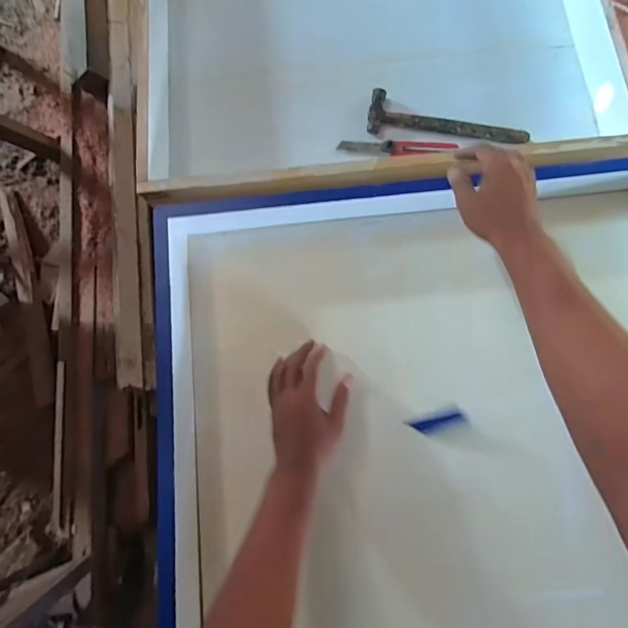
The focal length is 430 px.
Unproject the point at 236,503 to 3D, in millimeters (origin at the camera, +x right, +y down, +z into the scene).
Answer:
(-106, 256, 634)

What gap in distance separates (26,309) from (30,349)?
130 millimetres

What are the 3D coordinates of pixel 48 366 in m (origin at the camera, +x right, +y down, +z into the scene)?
(-0.817, 0.152, 1.388)

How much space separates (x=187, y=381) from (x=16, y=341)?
3.525 ft

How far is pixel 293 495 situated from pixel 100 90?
1.455 metres

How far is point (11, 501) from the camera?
1.435 meters

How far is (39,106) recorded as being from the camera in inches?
61.37

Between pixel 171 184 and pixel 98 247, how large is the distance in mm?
885

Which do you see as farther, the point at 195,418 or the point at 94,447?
the point at 94,447

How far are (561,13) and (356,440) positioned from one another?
2.675ft

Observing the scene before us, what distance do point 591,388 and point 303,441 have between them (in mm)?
326

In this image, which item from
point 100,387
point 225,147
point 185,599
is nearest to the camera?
point 185,599

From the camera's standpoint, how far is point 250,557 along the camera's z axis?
46.4 centimetres

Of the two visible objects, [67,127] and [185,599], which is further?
[67,127]

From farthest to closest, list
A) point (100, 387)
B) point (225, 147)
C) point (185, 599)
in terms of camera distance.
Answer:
point (100, 387) > point (225, 147) > point (185, 599)

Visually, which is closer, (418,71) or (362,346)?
(362,346)

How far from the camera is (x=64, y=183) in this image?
142.3cm

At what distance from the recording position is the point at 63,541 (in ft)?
4.468

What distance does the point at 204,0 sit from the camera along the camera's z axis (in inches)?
29.55

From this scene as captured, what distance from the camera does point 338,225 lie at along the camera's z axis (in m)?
0.648

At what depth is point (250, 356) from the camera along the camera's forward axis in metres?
0.664

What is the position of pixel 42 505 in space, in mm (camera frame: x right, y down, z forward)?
(-817, 565, 1412)

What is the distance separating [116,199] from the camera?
1313mm
